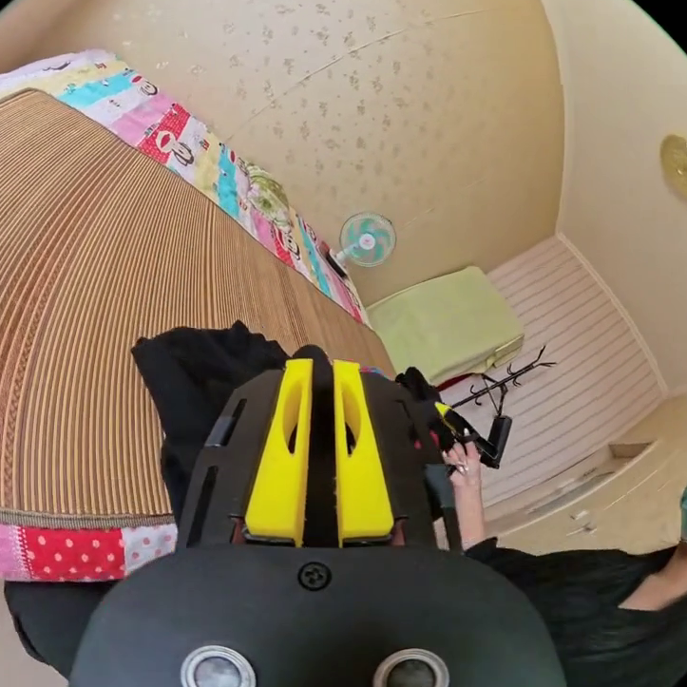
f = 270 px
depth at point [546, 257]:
262 cm
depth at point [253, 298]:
74 cm
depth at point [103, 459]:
21 cm
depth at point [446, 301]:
263 cm
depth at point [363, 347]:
144 cm
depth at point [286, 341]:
78 cm
